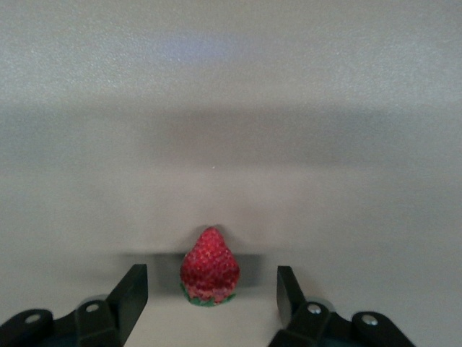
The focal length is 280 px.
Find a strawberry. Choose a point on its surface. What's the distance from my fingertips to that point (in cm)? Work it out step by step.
Where the fingertips would meet: at (214, 276), depth ~ 16.4 cm
Strawberry: at (209, 272), depth ~ 13.7 cm
Ahead = object depth - fingertip depth = 13.7 - 16.4 = -2.7 cm
Right of the fingertips ~ -0.1 cm
Down from the fingertips ~ -1.1 cm
Straight-line distance = sqrt(ahead**2 + right**2 + down**2) = sqrt((-2.7)**2 + (-0.1)**2 + (-1.1)**2) = 2.9 cm
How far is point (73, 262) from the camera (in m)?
0.155
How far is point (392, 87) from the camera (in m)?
0.141
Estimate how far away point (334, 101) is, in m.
0.141
